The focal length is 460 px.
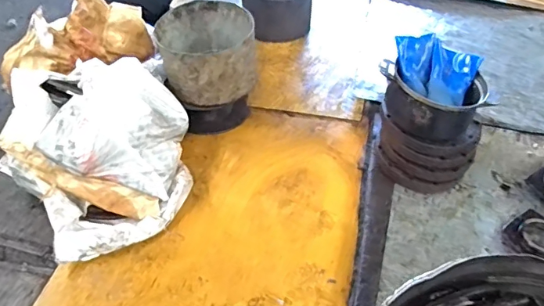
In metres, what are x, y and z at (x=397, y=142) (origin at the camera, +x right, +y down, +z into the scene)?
(0.315, -0.025, 1.133)

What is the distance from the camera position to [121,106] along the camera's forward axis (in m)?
1.190

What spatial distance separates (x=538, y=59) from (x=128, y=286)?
1605mm

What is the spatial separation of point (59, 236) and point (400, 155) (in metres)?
0.847

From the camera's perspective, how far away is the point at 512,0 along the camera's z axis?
2.033m

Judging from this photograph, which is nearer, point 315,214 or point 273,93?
point 315,214

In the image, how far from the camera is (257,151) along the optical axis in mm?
1376

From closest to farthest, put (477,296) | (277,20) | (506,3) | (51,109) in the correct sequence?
(477,296), (51,109), (277,20), (506,3)

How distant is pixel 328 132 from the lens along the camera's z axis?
1.426 metres

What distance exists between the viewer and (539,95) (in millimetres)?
1542

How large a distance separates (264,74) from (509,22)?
1.092m

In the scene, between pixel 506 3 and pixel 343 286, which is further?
pixel 506 3

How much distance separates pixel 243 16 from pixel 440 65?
2.015ft

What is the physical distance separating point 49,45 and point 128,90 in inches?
10.62

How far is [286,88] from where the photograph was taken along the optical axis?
158.7 cm

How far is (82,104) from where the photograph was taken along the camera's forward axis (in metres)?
1.161

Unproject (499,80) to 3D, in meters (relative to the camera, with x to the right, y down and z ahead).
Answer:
(0.819, -0.261, 1.611)

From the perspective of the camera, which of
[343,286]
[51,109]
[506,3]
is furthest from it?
[506,3]

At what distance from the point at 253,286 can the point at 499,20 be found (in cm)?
158.6

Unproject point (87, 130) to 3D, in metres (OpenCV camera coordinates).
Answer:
(-0.453, -0.055, 1.145)

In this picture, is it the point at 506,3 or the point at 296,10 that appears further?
the point at 506,3

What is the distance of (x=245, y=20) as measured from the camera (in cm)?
142.0

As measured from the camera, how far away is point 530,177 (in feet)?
4.087
